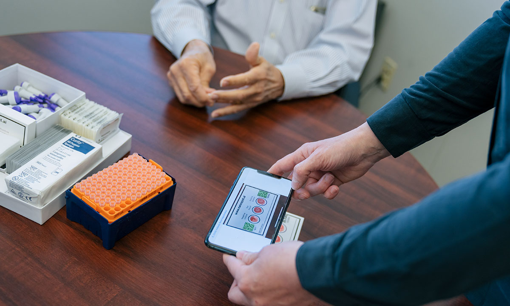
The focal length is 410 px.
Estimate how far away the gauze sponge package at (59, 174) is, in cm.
67.3
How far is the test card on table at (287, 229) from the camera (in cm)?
76.6
